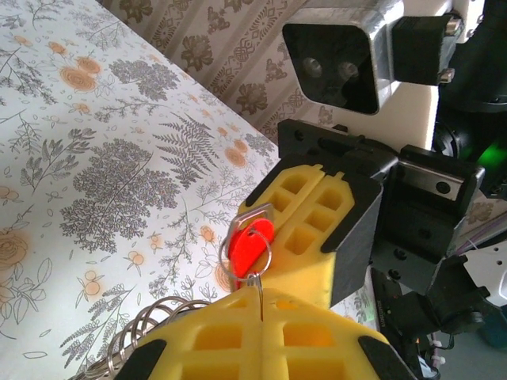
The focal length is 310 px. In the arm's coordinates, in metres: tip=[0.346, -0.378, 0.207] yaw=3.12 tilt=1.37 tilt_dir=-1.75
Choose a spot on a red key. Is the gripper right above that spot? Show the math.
Red key: at (247, 245)
Spot straight below the gripper: below the picture
Gap right in the picture ~ -0.002 m
Gap up in the picture ~ 0.025 m
Picture right, in the arm's axes = (cos(yaw), sin(yaw)) = (cos(3.12), sin(3.12)) = (-1.000, 0.022)
Picture up, in the arm's axes = (-sin(yaw), cos(yaw)) = (-0.022, -1.000)
Move = gap right * picture right + gap up * picture up = -0.002 * (-1.000, 0.022) + 0.025 * (-0.022, -1.000) = (0.001, -0.025) m
Target = tip + move = (0.346, -0.378) + (0.001, -0.025) = (0.347, -0.403) m
Distance to move = sqrt(0.001**2 + (-0.025)**2) = 0.025 m
Lined up (within 0.02 m)? 0.025 >= 0.02, so no
